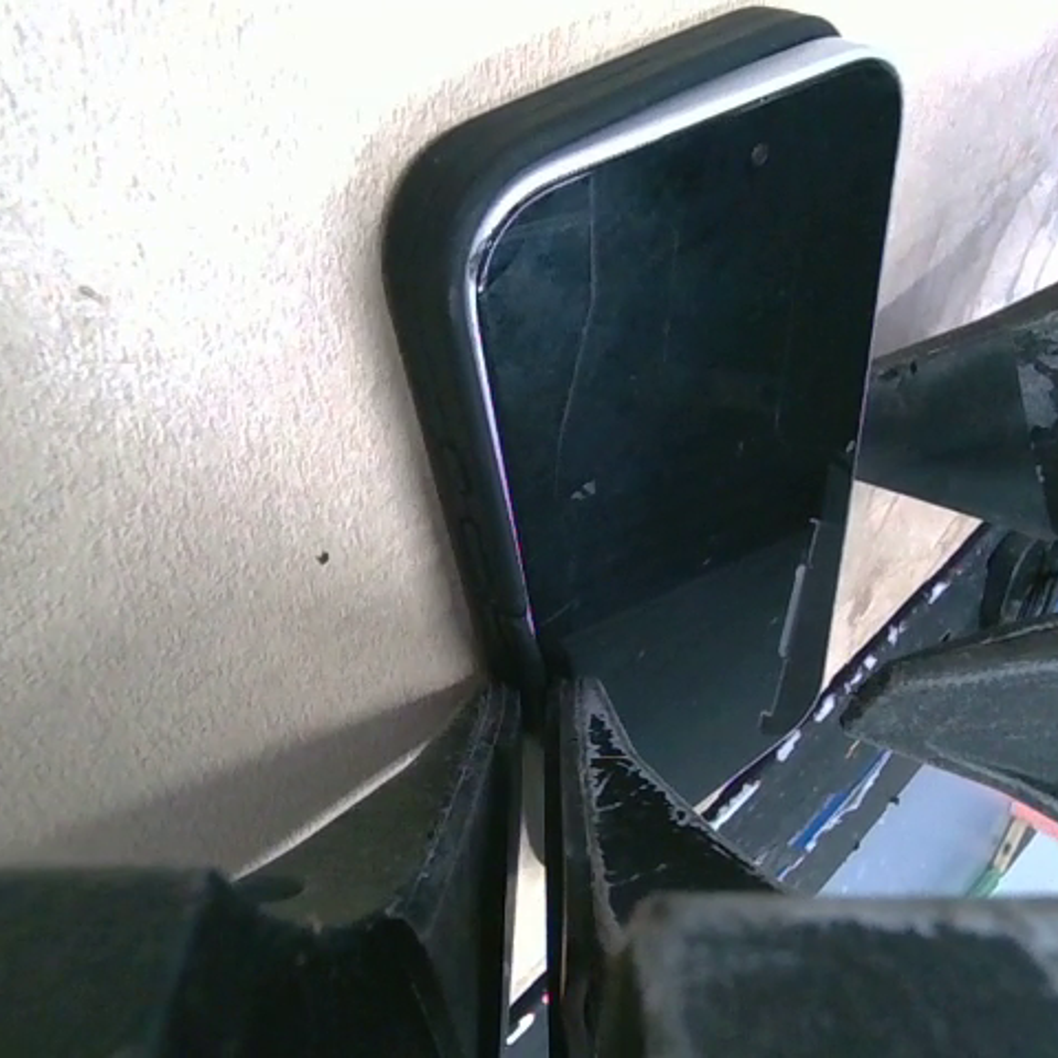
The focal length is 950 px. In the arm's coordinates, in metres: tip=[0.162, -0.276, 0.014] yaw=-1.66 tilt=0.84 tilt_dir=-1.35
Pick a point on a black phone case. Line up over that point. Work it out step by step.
Black phone case: pixel (481, 155)
Where the gripper would land: (500, 670)
Offset right in the picture ≈ -0.005 m
Offset up in the picture ≈ 0.081 m
Picture right, in the arm's axes = (cos(yaw), sin(yaw)) = (cos(-1.66), sin(-1.66)) = (-0.089, -0.996)
Picture up, in the arm's axes = (-sin(yaw), cos(yaw)) = (0.996, -0.089)
Move = offset right × picture right + offset up × picture up = -0.005 × (-0.089, -0.996) + 0.081 × (0.996, -0.089) = (0.081, -0.002) m
Target = tip + move = (0.162, -0.276) + (0.081, -0.002) = (0.243, -0.278) m
Distance to move = √(0.081² + (-0.002)²) = 0.081 m
Lined up to begin with (within 0.02 m)? 0.081 ≥ 0.02, so no
